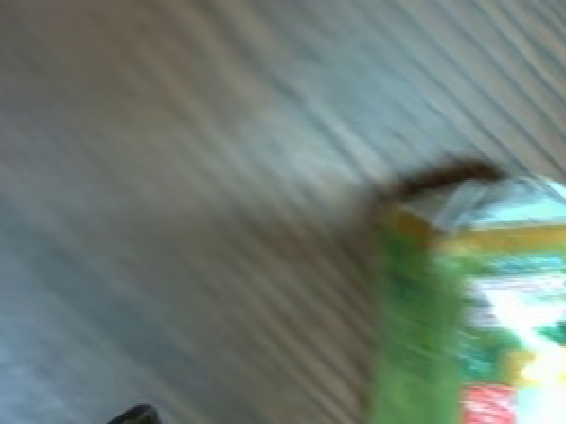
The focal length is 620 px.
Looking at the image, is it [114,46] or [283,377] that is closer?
[114,46]

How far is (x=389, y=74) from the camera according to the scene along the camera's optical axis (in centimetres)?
16.8

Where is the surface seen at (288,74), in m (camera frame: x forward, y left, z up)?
(0.165, -0.002, 0.036)

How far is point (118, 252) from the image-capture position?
0.169m

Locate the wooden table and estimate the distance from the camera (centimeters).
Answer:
[76, 105], 16.1 centimeters

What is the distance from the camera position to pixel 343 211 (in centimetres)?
17.4

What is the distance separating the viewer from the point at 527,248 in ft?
0.422

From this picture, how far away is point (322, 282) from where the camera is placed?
17.7cm

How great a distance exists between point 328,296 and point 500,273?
61mm

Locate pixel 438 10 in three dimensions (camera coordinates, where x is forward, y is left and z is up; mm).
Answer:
(166, -43, 56)

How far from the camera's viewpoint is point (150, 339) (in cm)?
17.4

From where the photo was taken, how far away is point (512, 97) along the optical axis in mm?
173

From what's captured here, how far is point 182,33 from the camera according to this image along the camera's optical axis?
16.1 cm

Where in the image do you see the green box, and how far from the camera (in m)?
[502,373], 0.129 m

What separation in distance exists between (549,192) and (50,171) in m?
0.123

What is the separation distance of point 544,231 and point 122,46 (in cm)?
11.1

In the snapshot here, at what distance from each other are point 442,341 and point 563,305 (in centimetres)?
2.9
